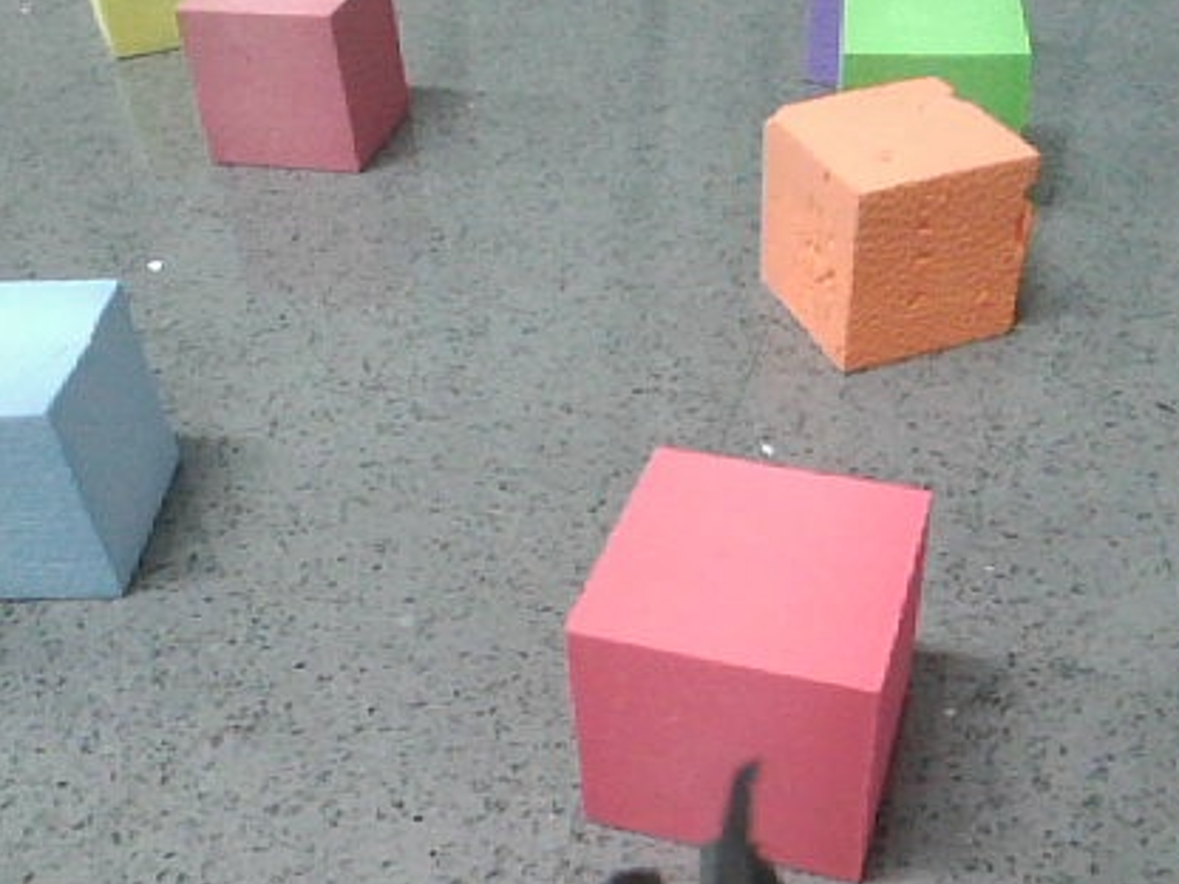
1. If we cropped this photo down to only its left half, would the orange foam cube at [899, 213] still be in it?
no
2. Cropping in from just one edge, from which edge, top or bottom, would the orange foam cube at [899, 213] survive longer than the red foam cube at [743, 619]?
bottom
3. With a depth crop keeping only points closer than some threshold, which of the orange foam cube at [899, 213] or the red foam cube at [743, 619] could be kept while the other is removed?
the red foam cube
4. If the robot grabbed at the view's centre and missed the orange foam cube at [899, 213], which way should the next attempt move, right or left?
right
